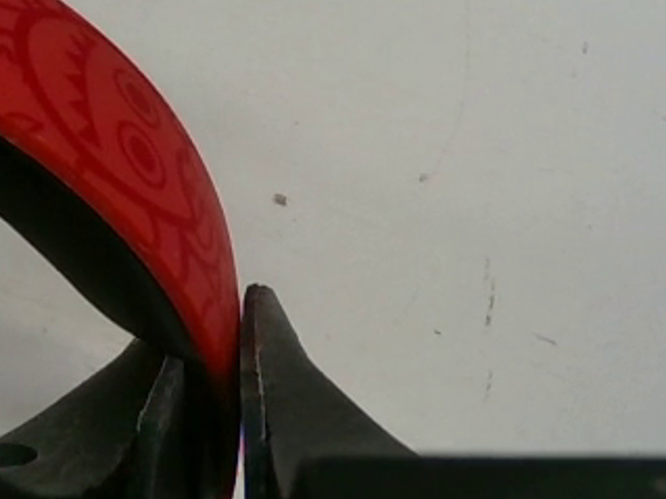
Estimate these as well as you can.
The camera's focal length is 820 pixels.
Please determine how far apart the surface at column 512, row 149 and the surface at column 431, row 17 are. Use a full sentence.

The distance from the surface at column 512, row 149 to the surface at column 431, row 17 is 3.2 inches.

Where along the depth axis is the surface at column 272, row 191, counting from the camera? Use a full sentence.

From the look of it, the surface at column 272, row 191 is 14.8 inches from the camera.

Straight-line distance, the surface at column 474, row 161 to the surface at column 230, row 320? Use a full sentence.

Measured in 3D, the distance from the surface at column 474, row 161 to the surface at column 230, row 320 is 12.4 inches.

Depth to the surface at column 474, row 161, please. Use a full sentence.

From the viewpoint of this photo, the surface at column 474, row 161 is 16.4 inches away.

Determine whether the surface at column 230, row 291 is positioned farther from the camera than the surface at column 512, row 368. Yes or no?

No

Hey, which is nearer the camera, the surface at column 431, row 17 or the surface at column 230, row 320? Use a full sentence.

Of the two, the surface at column 431, row 17 and the surface at column 230, row 320, the one nearest the camera is the surface at column 230, row 320.

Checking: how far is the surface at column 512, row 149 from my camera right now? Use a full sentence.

In camera coordinates, the surface at column 512, row 149 has a depth of 16.7 inches.

